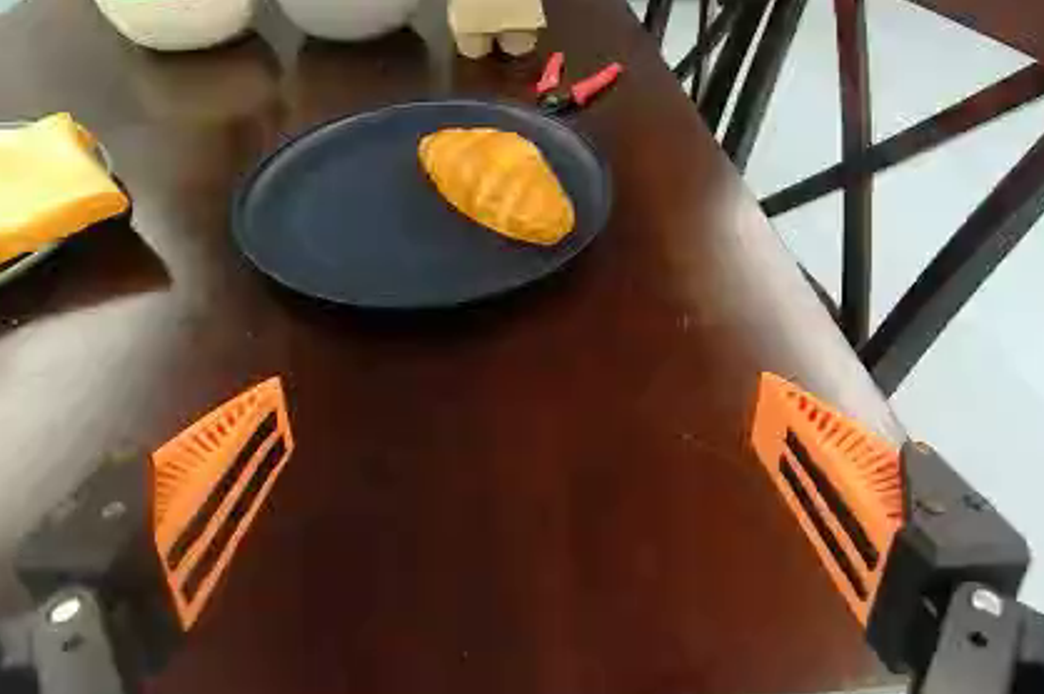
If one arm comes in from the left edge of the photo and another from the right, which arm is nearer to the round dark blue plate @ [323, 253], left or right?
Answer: left
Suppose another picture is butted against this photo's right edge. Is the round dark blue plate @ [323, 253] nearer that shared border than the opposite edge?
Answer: no
